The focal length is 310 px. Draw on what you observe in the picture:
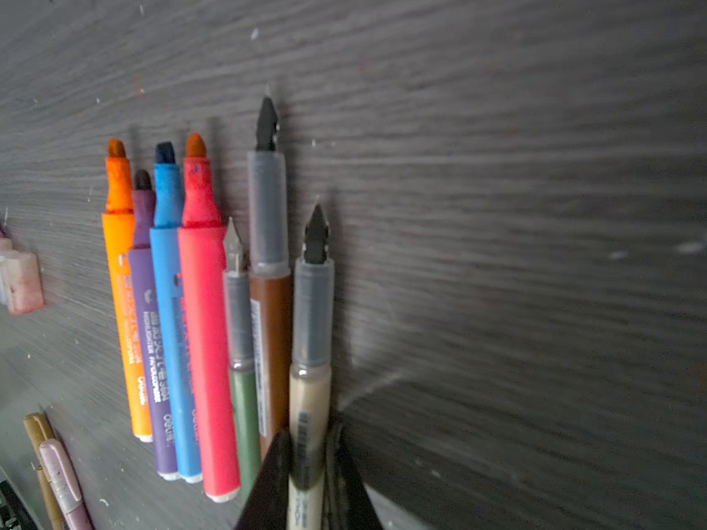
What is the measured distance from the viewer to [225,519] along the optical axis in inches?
5.22

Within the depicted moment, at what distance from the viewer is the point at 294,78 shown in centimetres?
7.7

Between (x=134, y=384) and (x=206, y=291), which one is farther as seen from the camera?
(x=134, y=384)

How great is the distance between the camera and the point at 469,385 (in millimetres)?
75

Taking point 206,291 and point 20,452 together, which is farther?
point 20,452

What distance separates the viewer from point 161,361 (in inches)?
4.36

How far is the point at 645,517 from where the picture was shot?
66mm

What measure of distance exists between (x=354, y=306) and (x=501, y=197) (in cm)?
4.1

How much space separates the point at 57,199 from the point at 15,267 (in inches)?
2.72

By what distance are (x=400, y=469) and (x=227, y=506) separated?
3.75 inches

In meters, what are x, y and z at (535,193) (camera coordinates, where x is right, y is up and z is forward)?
(0.033, 0.012, 0.063)

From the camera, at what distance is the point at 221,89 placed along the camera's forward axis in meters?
0.087

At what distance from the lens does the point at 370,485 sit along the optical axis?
0.301 feet

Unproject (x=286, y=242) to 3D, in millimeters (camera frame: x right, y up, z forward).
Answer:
(-19, 6, 81)

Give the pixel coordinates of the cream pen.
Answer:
(308, 401)

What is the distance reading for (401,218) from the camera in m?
0.073

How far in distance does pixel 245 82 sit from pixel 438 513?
4.81 inches

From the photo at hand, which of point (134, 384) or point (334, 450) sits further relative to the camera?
point (134, 384)
